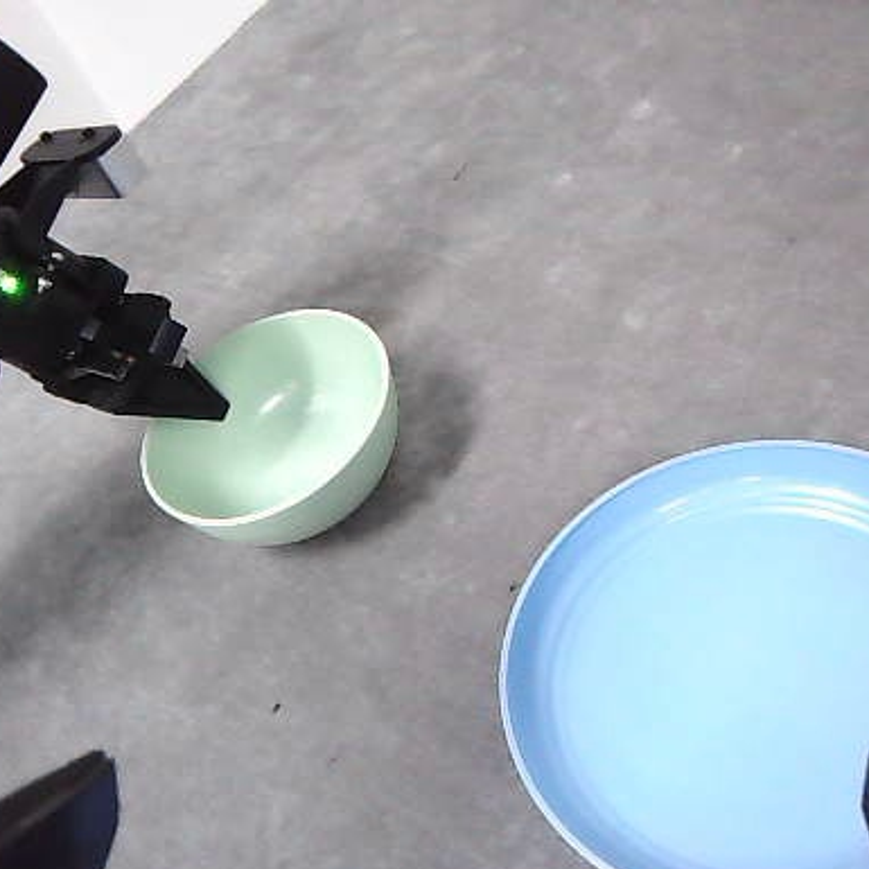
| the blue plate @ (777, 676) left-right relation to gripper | Right |
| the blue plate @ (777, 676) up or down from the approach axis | Down |
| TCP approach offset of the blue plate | 251 mm |
